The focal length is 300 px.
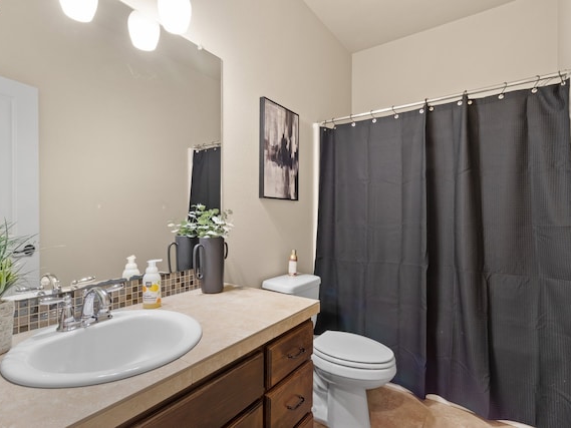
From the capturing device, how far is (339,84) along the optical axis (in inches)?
103

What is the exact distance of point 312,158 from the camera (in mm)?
2243

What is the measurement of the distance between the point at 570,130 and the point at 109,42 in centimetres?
207

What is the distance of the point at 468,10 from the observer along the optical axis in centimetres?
225

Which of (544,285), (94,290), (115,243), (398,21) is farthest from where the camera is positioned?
(398,21)

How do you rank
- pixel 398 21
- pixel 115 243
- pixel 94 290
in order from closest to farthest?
pixel 94 290
pixel 115 243
pixel 398 21

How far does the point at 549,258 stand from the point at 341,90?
1880 mm

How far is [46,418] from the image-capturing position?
477 mm

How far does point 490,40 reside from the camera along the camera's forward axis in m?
2.26

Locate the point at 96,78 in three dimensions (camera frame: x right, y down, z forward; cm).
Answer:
(-66, -47, 103)

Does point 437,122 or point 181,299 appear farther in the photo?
point 437,122

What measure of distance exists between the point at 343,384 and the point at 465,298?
2.71ft

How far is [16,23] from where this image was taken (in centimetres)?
84

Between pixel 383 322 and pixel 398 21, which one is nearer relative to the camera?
pixel 383 322

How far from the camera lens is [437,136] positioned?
1.84 m

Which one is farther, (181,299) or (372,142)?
(372,142)

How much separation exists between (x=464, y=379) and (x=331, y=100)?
2095 mm

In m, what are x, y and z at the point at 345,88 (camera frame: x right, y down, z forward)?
(0.53, -1.12, 2.71)

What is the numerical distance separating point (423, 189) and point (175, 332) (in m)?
1.56

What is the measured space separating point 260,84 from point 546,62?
6.44ft

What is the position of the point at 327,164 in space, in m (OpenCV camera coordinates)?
(0.31, -0.36, 2.23)

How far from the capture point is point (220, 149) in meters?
1.46

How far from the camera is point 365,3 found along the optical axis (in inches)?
84.5
